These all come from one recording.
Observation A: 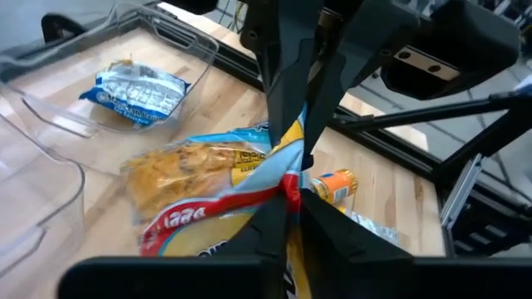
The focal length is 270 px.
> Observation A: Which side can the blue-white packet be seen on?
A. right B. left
B
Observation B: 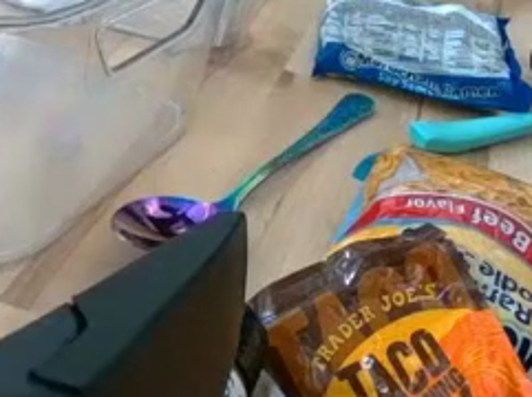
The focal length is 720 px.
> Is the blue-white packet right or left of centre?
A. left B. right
B
